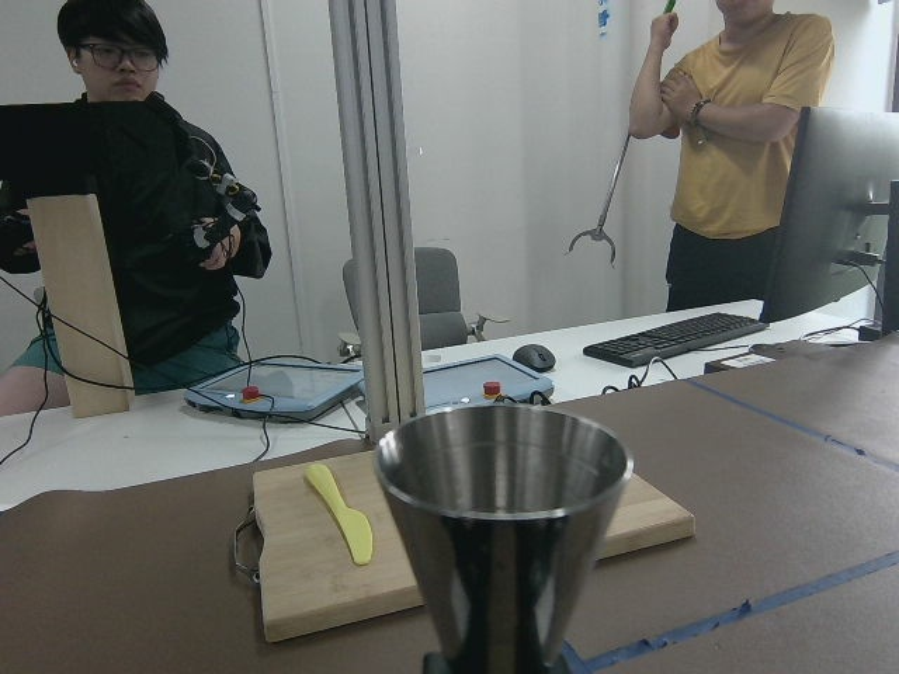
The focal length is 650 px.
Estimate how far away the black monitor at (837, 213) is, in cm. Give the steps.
Actual span ≈ 31.9 cm
Opposite edges: (831, 300), (846, 110)
Span in the image = √((846 - 831)² + (300 - 110)²) = 191 px
Distance = focal length · actual span / span in the image = 650 · 31.9 / 191 = 108.6 cm
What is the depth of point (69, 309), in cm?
114.8
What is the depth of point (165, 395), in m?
1.290
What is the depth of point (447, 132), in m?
2.653
